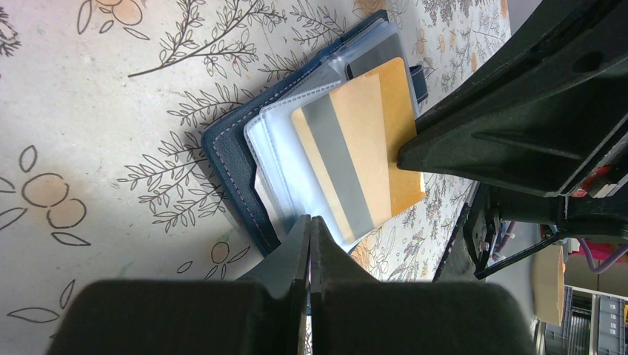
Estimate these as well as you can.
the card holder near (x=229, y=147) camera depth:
11.8 centimeters.
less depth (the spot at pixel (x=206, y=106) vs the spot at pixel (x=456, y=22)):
The spot at pixel (x=206, y=106).
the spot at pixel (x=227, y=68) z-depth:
12.4 centimeters.
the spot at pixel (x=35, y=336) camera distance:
8.4 centimeters.
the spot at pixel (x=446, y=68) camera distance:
29.5 centimeters.
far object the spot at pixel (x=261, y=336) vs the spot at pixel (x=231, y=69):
The spot at pixel (x=231, y=69).
